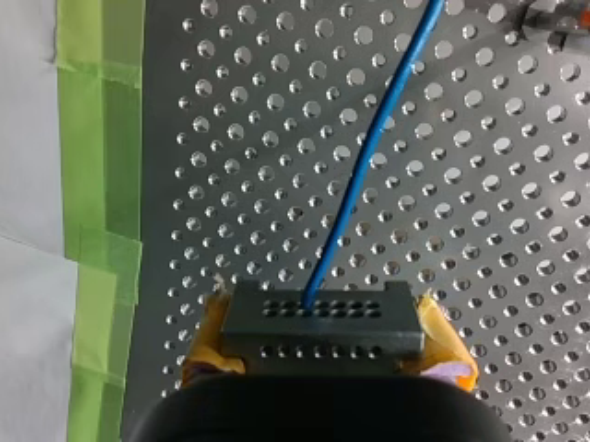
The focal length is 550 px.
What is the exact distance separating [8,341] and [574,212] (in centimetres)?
38.0

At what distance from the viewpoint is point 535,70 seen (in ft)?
0.873

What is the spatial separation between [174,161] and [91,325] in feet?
0.446

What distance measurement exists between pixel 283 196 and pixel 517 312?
0.149 meters

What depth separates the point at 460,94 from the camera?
27.7 centimetres

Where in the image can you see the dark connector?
(321, 323)

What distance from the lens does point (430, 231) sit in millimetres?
305

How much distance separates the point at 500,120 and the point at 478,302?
0.346 feet

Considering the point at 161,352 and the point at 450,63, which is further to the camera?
the point at 161,352

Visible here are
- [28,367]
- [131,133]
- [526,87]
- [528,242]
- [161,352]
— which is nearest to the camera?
[526,87]

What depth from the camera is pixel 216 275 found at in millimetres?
343

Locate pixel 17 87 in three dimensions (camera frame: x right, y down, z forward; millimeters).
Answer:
(-159, -77, 329)

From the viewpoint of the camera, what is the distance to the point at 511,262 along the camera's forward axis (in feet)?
0.998

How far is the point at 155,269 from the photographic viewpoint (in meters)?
0.351

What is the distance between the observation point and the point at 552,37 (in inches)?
10.14

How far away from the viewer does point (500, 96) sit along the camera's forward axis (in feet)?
0.897

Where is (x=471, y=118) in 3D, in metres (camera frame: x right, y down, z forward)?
(0.089, -0.052, 0.280)

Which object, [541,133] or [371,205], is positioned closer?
[541,133]
